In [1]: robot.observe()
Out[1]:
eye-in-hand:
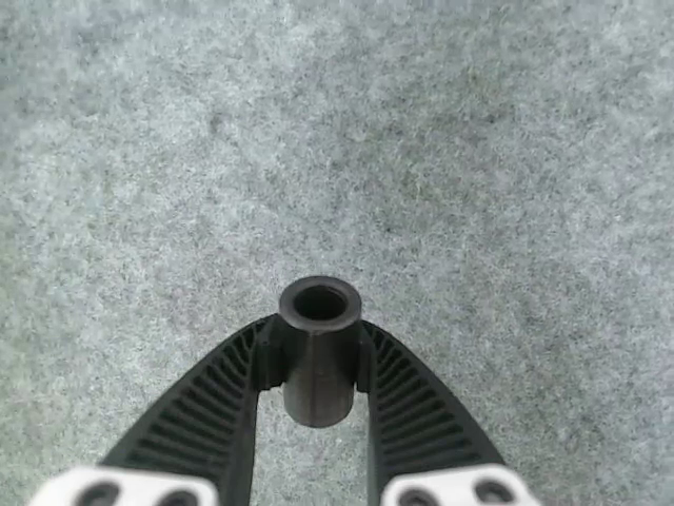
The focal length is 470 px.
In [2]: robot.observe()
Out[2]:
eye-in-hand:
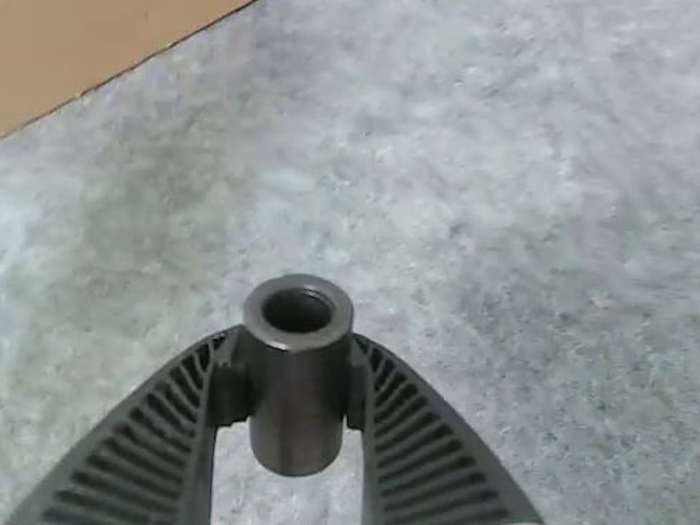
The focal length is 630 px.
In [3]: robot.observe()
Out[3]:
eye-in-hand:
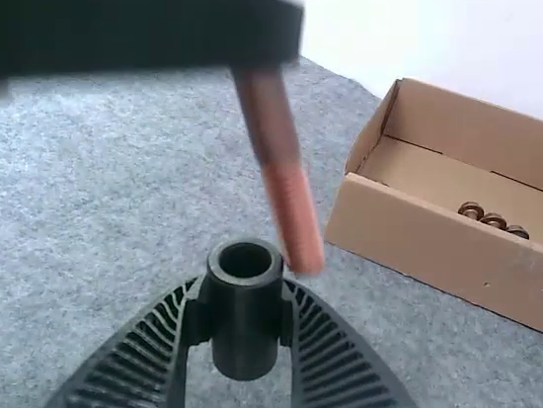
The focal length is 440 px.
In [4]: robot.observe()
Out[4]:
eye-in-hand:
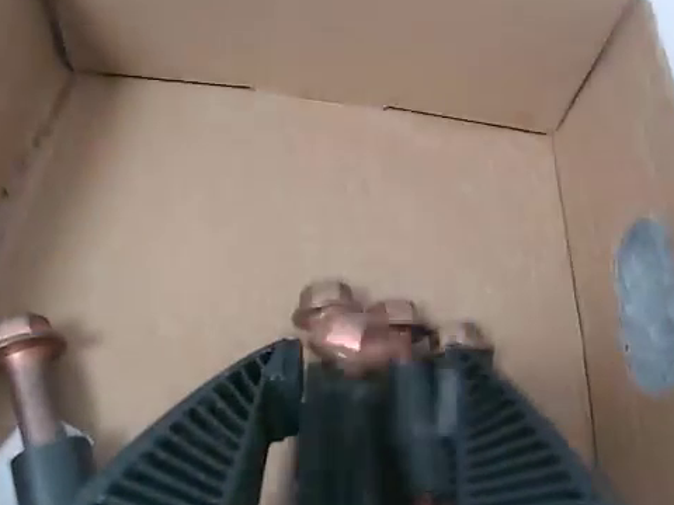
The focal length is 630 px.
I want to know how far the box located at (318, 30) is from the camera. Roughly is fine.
Approximately 22 cm.
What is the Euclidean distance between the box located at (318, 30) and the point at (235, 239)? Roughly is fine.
Approximately 8 cm.
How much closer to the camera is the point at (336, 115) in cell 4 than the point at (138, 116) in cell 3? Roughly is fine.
20 cm.
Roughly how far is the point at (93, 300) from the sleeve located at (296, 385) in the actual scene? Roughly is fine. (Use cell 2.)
Approximately 18 cm.
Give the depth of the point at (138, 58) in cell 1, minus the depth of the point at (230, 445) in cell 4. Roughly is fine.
10 cm.
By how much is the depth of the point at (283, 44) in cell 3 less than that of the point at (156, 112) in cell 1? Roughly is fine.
10 cm.
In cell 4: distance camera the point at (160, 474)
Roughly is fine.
Approximately 9 cm.
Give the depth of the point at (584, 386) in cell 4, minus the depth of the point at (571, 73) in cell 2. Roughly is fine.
-8 cm.
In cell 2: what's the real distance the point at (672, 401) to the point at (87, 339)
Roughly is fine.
Approximately 22 cm.
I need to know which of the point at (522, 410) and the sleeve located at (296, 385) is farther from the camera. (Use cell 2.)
The point at (522, 410).
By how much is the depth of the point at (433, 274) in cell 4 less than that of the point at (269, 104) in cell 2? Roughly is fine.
8 cm.
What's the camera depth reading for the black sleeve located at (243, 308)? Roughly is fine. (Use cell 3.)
Approximately 11 cm.
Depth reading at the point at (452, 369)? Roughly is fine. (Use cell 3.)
Approximately 29 cm.
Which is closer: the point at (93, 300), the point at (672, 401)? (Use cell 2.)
The point at (672, 401).
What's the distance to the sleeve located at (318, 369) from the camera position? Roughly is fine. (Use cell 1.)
Approximately 12 cm.
